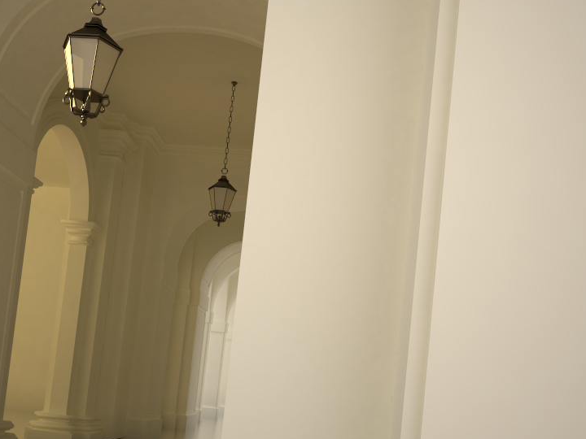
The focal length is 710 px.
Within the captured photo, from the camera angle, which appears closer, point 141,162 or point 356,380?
point 356,380

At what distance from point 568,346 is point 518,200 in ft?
1.38

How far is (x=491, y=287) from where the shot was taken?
198 centimetres

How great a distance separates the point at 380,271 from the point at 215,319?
2711cm

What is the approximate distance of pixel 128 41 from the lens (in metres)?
11.7

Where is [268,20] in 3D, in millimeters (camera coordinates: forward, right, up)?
(2643, -92, 684)

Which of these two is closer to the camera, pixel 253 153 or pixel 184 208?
pixel 253 153

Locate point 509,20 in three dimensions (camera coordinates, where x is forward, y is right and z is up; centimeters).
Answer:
(216, 60, 54)

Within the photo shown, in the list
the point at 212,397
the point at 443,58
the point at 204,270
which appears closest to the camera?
the point at 443,58

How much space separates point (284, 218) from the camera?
247 centimetres

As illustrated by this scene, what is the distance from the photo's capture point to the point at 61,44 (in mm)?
8719

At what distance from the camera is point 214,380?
93.1 feet

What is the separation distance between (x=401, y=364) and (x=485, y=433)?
339 mm

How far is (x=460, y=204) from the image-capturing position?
80.3 inches

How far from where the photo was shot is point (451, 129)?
209 cm

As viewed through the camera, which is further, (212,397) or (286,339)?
(212,397)

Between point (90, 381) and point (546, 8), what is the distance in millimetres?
12902

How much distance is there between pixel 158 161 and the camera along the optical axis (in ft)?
53.8

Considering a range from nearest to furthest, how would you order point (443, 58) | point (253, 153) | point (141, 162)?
point (443, 58) → point (253, 153) → point (141, 162)

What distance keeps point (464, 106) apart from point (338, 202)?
55 cm

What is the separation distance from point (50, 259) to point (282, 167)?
64.0ft

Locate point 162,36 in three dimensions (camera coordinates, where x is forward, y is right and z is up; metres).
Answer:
(11.46, -2.02, 2.78)

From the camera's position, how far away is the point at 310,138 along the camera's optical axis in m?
2.53
